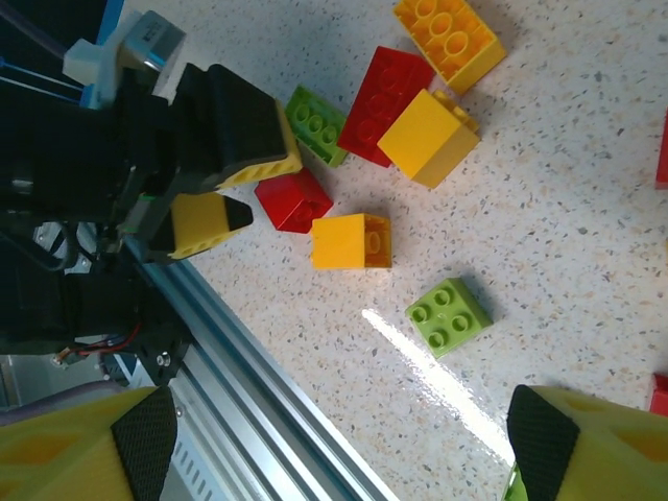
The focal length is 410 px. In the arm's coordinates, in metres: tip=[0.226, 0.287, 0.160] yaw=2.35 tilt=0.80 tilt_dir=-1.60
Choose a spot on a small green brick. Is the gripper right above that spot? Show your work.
Small green brick: pixel (446, 315)
Spot straight below the gripper: (506, 338)
Gap right in the picture ≈ -0.026 m
Gap up in the picture ≈ 0.013 m
Picture right, in the arm's axes = (cos(yaw), sin(yaw)) = (cos(2.35), sin(2.35)) = (-0.703, 0.711)
Picture up, in the arm's axes = (-sin(yaw), cos(yaw)) = (-0.711, -0.703)
Move = gap right × picture right + gap up × picture up = -0.026 × (-0.703, 0.711) + 0.013 × (-0.711, -0.703) = (0.009, -0.028) m
Goal = tip + move = (0.226, 0.287) + (0.009, -0.028) = (0.235, 0.259) m
Distance to move = √(0.009² + (-0.028)²) = 0.029 m
Lined up (within 0.02 m)? 0.029 ≥ 0.02, so no
